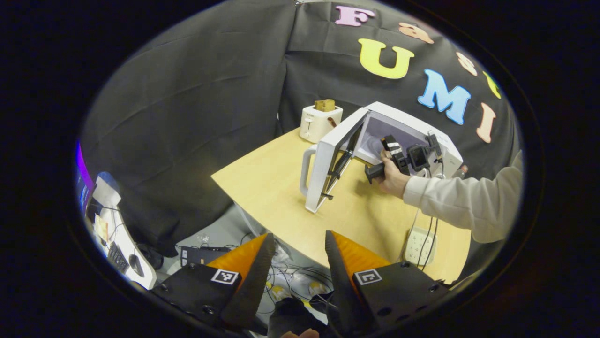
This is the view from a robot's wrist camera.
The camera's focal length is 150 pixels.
### Range to the counter located at column 266, row 188 in cm?
48.7 cm

### Which is farther away in this picture, the spot at column 189, row 129 or the spot at column 234, row 211?
The spot at column 234, row 211

### Between the spot at column 311, row 282 and the spot at column 225, row 257, which is further from where the shot was taken?
The spot at column 311, row 282

### Determine whether the spot at column 300, row 80 is located at a distance greater than 37 cm from the camera. (yes/no)
Yes

### Estimate depth: the spot at column 286, row 166. Use cm.
57.6 cm

### Say how far the spot at column 234, row 211 is from the counter located at column 266, row 188. Use cm.
92.5 cm

